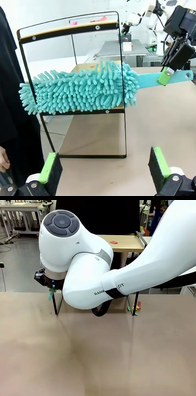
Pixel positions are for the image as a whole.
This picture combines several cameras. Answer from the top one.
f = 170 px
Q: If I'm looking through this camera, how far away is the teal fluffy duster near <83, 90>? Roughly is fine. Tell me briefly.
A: Roughly 0.34 m.
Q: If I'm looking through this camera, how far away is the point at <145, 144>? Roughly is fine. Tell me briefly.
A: Roughly 0.47 m.
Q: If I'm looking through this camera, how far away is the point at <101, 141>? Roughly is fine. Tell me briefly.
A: Roughly 0.50 m.
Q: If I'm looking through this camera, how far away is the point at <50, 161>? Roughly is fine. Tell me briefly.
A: Roughly 0.12 m.
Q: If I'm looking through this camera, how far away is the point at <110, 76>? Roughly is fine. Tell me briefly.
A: Roughly 0.33 m.
